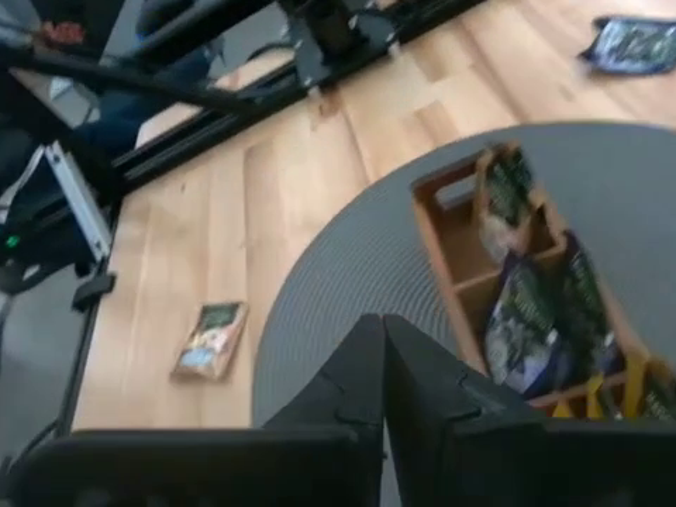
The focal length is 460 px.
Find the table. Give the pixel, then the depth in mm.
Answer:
(168,254), 508 mm

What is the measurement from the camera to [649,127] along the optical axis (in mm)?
329

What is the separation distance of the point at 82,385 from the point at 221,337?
17.1cm

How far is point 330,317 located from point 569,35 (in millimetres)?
347

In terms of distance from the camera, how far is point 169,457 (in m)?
0.03

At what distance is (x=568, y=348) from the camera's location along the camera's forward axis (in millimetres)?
207

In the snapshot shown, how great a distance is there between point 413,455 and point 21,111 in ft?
2.03

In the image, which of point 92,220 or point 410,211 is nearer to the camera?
point 410,211

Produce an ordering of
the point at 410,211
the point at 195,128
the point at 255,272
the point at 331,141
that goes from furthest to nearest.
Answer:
the point at 195,128 > the point at 331,141 > the point at 255,272 > the point at 410,211

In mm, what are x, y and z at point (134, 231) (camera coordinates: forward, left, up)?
(570, 254, 27)

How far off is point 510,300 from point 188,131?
0.53 m

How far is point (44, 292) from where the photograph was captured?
2273 mm

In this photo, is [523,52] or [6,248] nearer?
[523,52]

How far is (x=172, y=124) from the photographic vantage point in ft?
2.25

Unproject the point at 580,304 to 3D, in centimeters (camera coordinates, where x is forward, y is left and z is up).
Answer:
(21.5, -11.6, -2.4)

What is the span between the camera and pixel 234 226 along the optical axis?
484 millimetres

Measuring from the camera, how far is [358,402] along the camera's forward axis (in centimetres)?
6.4

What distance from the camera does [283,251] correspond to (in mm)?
428
